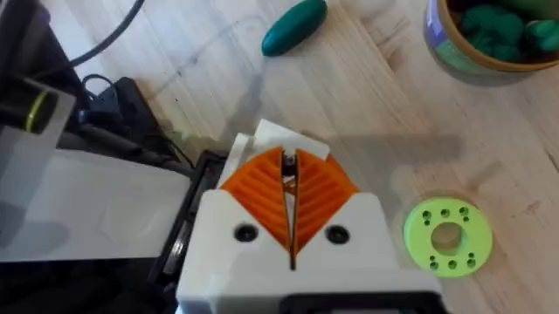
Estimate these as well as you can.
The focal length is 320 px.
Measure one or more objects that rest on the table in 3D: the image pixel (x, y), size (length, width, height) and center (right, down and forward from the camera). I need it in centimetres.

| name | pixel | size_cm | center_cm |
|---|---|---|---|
| lime green plastic ring | [475, 247] | [8.8, 8.7, 1.9] | [18.6, 8.8, 35.8] |

